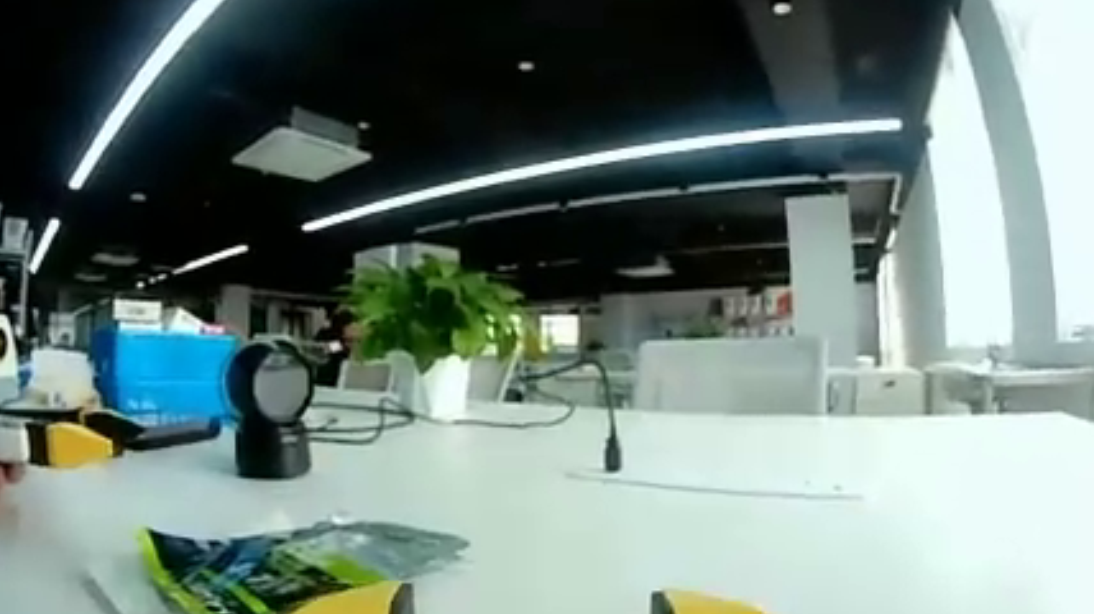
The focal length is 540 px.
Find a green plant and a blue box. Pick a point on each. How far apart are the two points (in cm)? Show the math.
Green plant: pixel (433, 308), depth: about 95.2 cm
Blue box: pixel (154, 377), depth: about 62.8 cm
Gap across the image: about 37.9 cm
Depth gap = 95.2 - 62.8 = 32.4 cm
Distance = sqrt(gap across the image^2 + depth gap^2) = sqrt(37.9^2 + 32.4^2) = 49.9 cm
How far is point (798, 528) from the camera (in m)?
0.341
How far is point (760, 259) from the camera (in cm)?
513.4
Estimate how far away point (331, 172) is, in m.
4.303
